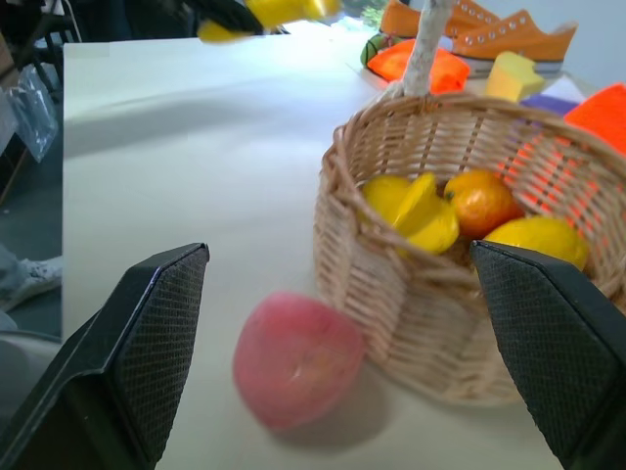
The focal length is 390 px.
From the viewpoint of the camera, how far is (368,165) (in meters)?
0.298

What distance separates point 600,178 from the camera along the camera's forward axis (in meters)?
0.246

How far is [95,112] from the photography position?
45.0cm

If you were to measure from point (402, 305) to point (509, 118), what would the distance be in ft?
0.626

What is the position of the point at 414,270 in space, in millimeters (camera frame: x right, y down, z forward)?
(47, 16, 169)

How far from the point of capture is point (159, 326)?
0.227 feet

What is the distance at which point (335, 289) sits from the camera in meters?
0.231

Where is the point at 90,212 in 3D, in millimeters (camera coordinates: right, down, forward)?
(-181, -18, 320)

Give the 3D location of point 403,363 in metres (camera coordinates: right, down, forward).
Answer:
(0.053, 0.071, 0.212)

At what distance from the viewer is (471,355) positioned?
185 millimetres

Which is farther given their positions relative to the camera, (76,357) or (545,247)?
(545,247)

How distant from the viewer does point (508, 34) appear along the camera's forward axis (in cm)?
61.0

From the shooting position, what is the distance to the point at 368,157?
0.960 ft

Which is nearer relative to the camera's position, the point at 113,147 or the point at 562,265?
the point at 562,265

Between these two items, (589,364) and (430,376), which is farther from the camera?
(430,376)

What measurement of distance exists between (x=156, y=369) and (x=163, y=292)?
0.045 ft

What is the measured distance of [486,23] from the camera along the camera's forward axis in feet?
2.130

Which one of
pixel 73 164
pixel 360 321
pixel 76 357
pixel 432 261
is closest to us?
pixel 76 357

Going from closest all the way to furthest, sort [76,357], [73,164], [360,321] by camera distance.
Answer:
[76,357] → [360,321] → [73,164]

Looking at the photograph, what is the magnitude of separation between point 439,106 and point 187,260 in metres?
0.265

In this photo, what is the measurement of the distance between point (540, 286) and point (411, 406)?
0.529ft

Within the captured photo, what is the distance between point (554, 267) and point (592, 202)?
0.225 m

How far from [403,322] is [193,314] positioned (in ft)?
0.426
